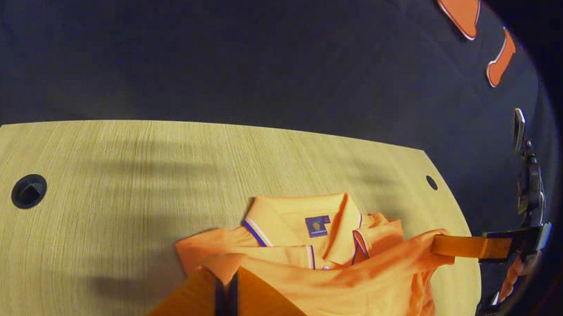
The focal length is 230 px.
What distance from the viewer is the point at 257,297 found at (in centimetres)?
9.5

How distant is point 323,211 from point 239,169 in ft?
0.454

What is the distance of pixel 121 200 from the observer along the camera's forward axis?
19.9 cm

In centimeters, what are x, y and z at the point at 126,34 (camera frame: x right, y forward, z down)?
(-16.5, 17.6, -17.4)

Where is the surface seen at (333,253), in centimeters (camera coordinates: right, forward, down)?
(7.1, 25.2, 13.2)

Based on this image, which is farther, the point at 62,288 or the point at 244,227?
the point at 244,227

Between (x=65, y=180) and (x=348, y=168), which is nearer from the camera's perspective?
(x=65, y=180)

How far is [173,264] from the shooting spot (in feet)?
0.571

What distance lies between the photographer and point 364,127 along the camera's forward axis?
0.484 m

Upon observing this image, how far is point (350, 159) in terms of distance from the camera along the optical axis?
447 millimetres

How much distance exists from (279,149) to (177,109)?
0.183 metres

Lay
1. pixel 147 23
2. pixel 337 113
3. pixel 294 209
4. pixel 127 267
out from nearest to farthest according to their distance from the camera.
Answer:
pixel 127 267 → pixel 147 23 → pixel 294 209 → pixel 337 113

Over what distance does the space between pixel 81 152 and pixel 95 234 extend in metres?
0.147

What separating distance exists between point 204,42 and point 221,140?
0.174 meters

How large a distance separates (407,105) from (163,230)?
1.733ft

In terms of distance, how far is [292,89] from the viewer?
338 millimetres

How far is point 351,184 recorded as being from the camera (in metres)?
0.386

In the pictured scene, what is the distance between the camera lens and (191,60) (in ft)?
0.803

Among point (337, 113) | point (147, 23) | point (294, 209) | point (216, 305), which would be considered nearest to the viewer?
point (216, 305)

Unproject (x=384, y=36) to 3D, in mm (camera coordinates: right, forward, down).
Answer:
(174, 267, -209)

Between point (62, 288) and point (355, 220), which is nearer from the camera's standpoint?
point (62, 288)

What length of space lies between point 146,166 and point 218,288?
0.720ft

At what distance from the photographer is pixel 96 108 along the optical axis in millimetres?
247
